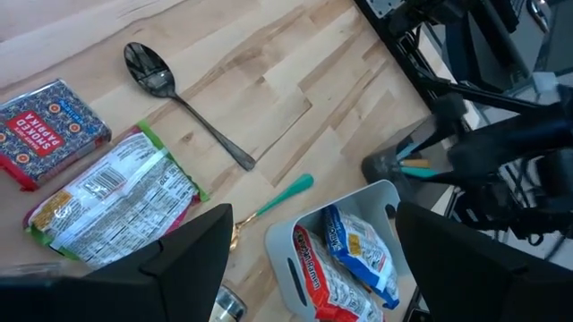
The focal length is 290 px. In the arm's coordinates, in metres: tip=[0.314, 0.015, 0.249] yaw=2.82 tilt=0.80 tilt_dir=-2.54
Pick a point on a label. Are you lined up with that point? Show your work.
Label: at (27, 124)
Where the gripper would land, going straight down: (175, 232)
Gap right in the image ≈ -0.137 m
Gap up in the image ≈ 0.085 m
Image right, in the arm's axes = (cos(yaw), sin(yaw)) = (cos(2.82), sin(2.82)) = (-0.949, 0.316)
Image up, in the arm's axes = (-sin(yaw), cos(yaw)) = (-0.316, -0.949)
Move = gap right * image right + gap up * image up = -0.137 * (-0.949, 0.316) + 0.085 * (-0.316, -0.949) = (0.103, -0.124) m
Goal = tip + move = (0.314, 0.015) + (0.103, -0.124) = (0.417, -0.109) m
Distance to move = sqrt(0.103^2 + (-0.124)^2) = 0.161 m
Lined up (within 0.02 m)? 0.161 >= 0.02, so no
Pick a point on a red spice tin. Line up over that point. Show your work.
Red spice tin: at (52, 129)
Where the gripper would land, going straight down: (175, 232)
Gap right in the image ≈ -0.121 m
Gap up in the image ≈ 0.084 m
Image right, in the arm's axes = (cos(yaw), sin(yaw)) = (cos(2.82), sin(2.82)) = (-0.949, 0.316)
Image up, in the arm's axes = (-sin(yaw), cos(yaw)) = (-0.316, -0.949)
Move = gap right * image right + gap up * image up = -0.121 * (-0.949, 0.316) + 0.084 * (-0.316, -0.949) = (0.088, -0.118) m
Goal = tip + move = (0.314, 0.015) + (0.088, -0.118) = (0.402, -0.103) m
Distance to move = sqrt(0.088^2 + (-0.118)^2) = 0.147 m
Lined up before the move (within 0.02 m)? 0.147 >= 0.02, so no
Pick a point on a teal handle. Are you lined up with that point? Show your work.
Teal handle: at (303, 183)
Where the gripper would land, going straight down: (175, 232)
Gap right in the image ≈ 0.173 m
Gap up in the image ≈ 0.073 m
Image right, in the arm's axes = (cos(yaw), sin(yaw)) = (cos(2.82), sin(2.82)) = (-0.949, 0.316)
Image up, in the arm's axes = (-sin(yaw), cos(yaw)) = (-0.316, -0.949)
Move = gap right * image right + gap up * image up = 0.173 * (-0.949, 0.316) + 0.073 * (-0.316, -0.949) = (-0.187, -0.015) m
Goal = tip + move = (0.314, 0.015) + (-0.187, -0.015) = (0.127, 0.000) m
Distance to move = sqrt((-0.187)^2 + (-0.015)^2) = 0.188 m
Lined up (within 0.02 m)? 0.188 >= 0.02, so no
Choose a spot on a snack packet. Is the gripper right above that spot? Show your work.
Snack packet: at (356, 247)
Where the gripper would land, going straight down: (175, 232)
Gap right in the image ≈ 0.190 m
Gap up in the image ≈ -0.017 m
Image right, in the arm's axes = (cos(yaw), sin(yaw)) = (cos(2.82), sin(2.82)) = (-0.949, 0.316)
Image up, in the arm's axes = (-sin(yaw), cos(yaw)) = (-0.316, -0.949)
Move = gap right * image right + gap up * image up = 0.190 * (-0.949, 0.316) + (-0.017) * (-0.316, -0.949) = (-0.175, 0.076) m
Goal = tip + move = (0.314, 0.015) + (-0.175, 0.076) = (0.139, 0.091) m
Distance to move = sqrt((-0.175)^2 + 0.076^2) = 0.191 m
Lined up (within 0.02 m)? 0.191 >= 0.02, so no
